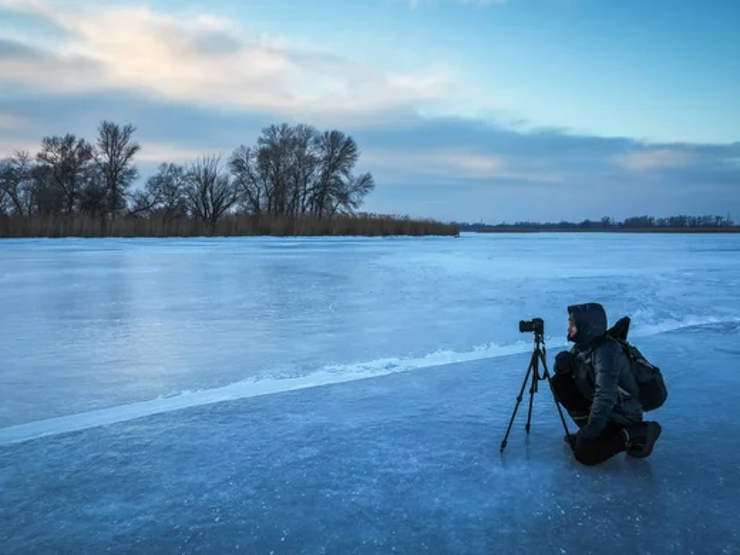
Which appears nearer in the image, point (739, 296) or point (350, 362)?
point (350, 362)

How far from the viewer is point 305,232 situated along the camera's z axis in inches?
1333

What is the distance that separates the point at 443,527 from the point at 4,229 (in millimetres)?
30055

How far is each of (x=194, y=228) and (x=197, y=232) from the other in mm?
281

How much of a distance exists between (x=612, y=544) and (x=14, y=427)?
121 inches

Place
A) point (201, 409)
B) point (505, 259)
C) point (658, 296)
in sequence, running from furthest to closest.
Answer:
point (505, 259), point (658, 296), point (201, 409)

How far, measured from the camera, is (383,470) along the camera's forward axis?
2731mm

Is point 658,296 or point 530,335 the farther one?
point 658,296

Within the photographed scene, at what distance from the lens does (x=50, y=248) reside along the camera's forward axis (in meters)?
21.9

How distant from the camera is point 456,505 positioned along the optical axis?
2.40m

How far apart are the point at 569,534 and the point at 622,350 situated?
110cm

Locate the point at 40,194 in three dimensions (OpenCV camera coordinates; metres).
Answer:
(-28.72, -7.26, 50.63)

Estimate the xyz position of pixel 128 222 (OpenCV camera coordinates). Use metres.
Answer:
(-12.60, -2.86, 30.45)

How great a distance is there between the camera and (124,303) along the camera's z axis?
8.20 meters

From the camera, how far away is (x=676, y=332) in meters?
6.41

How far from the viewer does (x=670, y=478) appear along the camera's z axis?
2.74 meters

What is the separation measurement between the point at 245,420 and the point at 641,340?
4.25 metres

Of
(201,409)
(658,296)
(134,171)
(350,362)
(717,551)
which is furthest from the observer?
(134,171)

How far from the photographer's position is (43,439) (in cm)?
307

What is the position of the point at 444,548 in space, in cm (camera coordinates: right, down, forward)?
(26, 96, 208)

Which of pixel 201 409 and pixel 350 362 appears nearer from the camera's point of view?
pixel 201 409

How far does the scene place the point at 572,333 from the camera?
9.62 ft

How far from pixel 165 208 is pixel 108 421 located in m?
51.6
